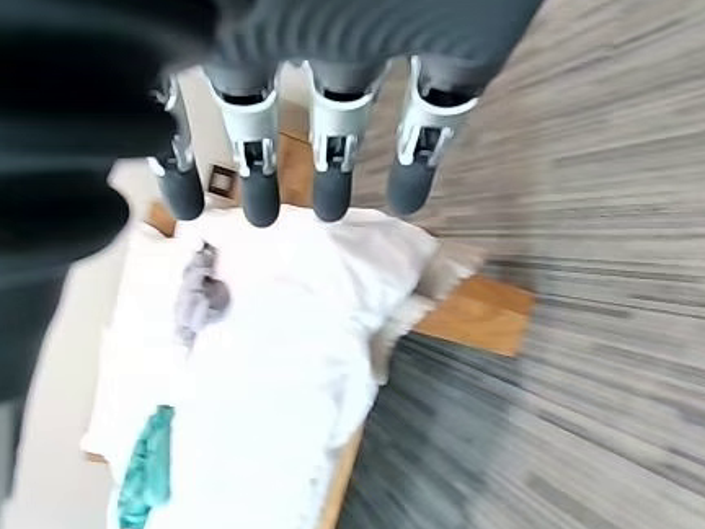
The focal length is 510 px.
In the real scene, the point at (x=462, y=17) and the point at (x=307, y=422) are separated by 735 mm, point to point.
distance from the point at (x=415, y=477) to the point at (x=643, y=515) is roughly 436 mm
Between the point at (x=415, y=477) and the point at (x=307, y=422), the one lying at greater depth is the point at (x=415, y=477).
The segment joining the point at (x=77, y=164) and the point at (x=438, y=219) has a length of 1165 mm.
Of the point at (x=77, y=164) and the point at (x=462, y=17), the one in front from the camera's view is the point at (x=77, y=164).
Of the point at (x=643, y=515) and the point at (x=438, y=219), the one sitting further away is the point at (x=438, y=219).
From where the picture was taken, the point at (x=247, y=33) is about 74 mm away.
